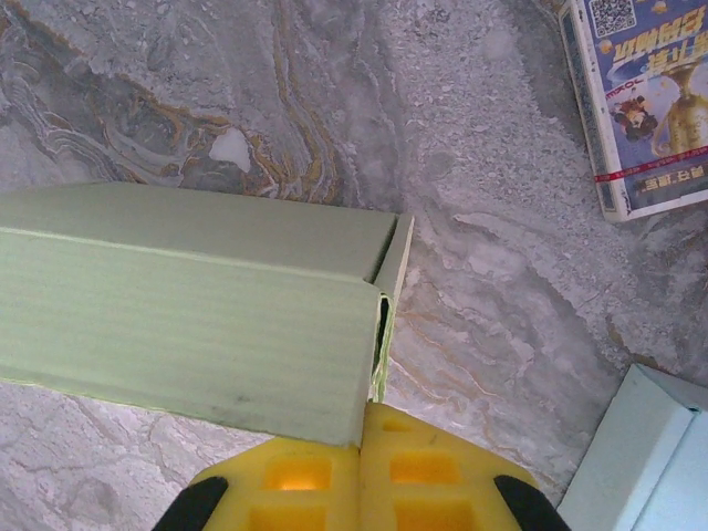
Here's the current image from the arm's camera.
What distance lies between the QR code seen at (615, 21) and the tips of the gripper, in cm? Answer in a sentence.
The fingertips are 16.9 centimetres from the QR code seen at (615, 21).
Could you estimate how far the paper box seen at (639, 480) is from the fingertips of the gripper, in cm? Tell me briefly.
13.0 centimetres, roughly.
